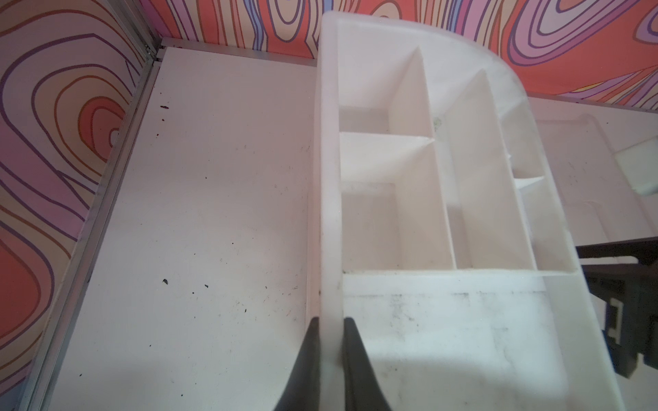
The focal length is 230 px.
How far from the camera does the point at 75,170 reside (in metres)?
0.344

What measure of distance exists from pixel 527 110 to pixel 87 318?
513 millimetres

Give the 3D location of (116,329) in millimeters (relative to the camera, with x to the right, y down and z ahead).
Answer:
(-271, 152, 290)

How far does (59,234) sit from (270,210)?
29.8 cm

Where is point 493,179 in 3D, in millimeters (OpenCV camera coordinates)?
(122, -16, 172)

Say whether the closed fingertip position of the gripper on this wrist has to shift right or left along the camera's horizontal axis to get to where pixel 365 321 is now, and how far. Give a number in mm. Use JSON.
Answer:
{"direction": "right", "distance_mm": 21}

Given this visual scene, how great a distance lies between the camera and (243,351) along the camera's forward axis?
0.298 meters

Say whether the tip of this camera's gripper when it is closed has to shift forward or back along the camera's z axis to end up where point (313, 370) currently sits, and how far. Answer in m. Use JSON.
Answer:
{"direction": "back", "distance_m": 0.028}

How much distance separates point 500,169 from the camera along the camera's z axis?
0.168m

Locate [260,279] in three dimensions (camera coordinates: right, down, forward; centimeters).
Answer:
(-9.9, 10.4, 32.6)

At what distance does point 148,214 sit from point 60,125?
6.34 inches

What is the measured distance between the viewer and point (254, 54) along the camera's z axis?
0.460m

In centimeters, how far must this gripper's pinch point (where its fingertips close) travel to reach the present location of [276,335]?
25.4

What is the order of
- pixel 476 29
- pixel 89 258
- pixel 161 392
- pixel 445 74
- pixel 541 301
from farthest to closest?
pixel 476 29 > pixel 89 258 > pixel 161 392 > pixel 445 74 > pixel 541 301

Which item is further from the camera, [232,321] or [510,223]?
[232,321]

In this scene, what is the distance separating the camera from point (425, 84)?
0.514 feet

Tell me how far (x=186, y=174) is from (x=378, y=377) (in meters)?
0.365

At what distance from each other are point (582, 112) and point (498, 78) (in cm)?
56.0

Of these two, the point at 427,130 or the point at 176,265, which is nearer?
the point at 427,130

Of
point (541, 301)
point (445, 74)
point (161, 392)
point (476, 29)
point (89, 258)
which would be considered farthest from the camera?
point (476, 29)

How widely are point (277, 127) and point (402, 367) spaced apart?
36.9cm

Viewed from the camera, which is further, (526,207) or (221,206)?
(221,206)

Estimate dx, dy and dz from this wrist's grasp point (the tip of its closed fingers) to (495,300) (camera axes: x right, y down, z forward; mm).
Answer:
(108, 10, 55)

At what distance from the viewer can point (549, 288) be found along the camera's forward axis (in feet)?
0.497

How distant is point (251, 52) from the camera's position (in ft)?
1.523

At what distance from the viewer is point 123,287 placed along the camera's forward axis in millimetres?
305

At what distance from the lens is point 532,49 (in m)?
0.452
